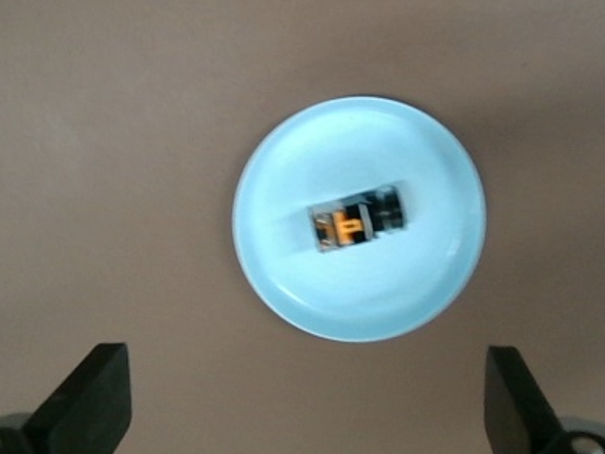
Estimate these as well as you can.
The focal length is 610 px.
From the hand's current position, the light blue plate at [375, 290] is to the right.
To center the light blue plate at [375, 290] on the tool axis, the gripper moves 3 centimetres right and 7 centimetres down.
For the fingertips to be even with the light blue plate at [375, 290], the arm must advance 30 centimetres.
